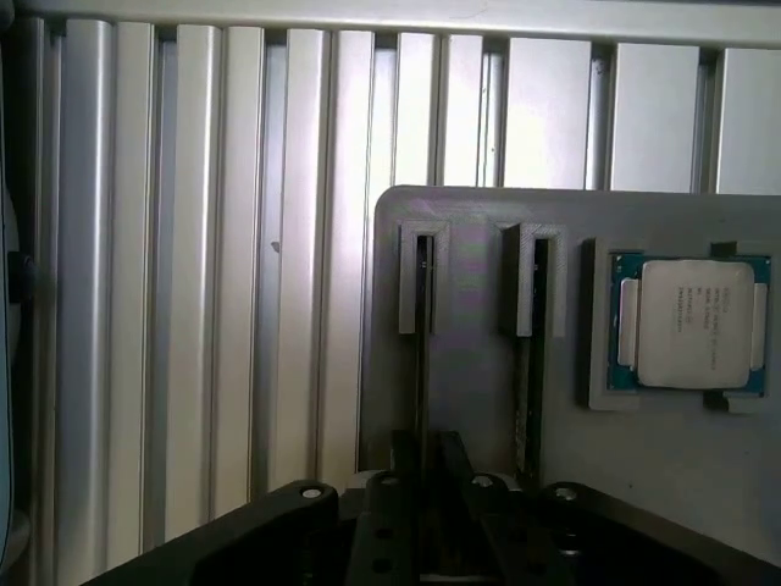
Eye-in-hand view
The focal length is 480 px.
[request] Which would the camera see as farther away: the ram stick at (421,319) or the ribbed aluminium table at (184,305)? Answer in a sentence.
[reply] For the ram stick at (421,319) versus the ribbed aluminium table at (184,305), the deeper object is the ribbed aluminium table.
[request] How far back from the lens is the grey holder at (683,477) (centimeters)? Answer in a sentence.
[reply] The camera sees the grey holder at (683,477) at a depth of 17.1 cm.
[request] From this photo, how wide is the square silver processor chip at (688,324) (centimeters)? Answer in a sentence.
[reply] The breadth of the square silver processor chip at (688,324) is about 3.9 cm.
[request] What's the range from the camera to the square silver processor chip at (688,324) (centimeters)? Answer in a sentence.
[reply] In camera coordinates, the square silver processor chip at (688,324) has a depth of 15.7 cm.
